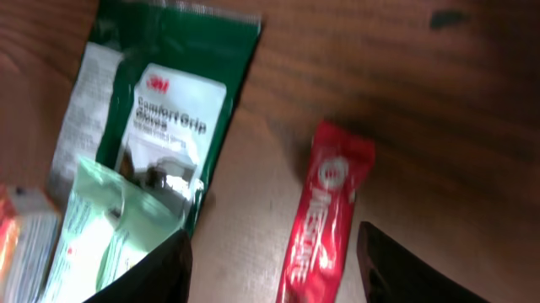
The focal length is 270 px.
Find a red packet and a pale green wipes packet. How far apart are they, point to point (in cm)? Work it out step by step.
Red packet: at (342, 159), depth ≈ 12.8 cm
Pale green wipes packet: at (119, 222), depth ≈ 14.4 cm
Offset in the image plane ≈ 11.8 cm
Depth offset = 14.4 − 12.8 = 1.6 cm
Straight-line distance = √(offset in the image plane² + depth offset²) = √(11.8² + 1.6²) = 11.9 cm
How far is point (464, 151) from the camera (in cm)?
12.2
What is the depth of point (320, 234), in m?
0.130
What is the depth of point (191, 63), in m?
0.165
